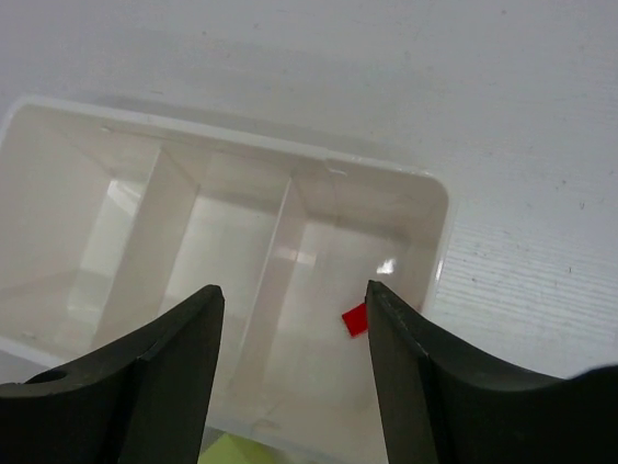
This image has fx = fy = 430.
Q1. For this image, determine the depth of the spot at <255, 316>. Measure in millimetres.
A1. 239 millimetres.

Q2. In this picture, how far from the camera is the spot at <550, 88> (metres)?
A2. 0.303 metres.

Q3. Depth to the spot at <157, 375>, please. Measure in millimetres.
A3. 86 millimetres.

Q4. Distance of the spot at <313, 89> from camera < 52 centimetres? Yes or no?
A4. Yes.

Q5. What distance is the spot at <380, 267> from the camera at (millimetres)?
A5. 292 millimetres.

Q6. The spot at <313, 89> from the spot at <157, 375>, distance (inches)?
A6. 11.2 inches.

